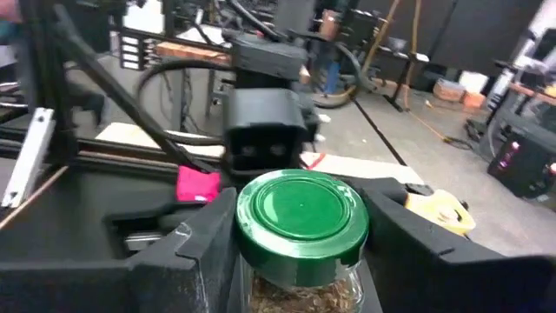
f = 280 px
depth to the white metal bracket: 42.0 cm
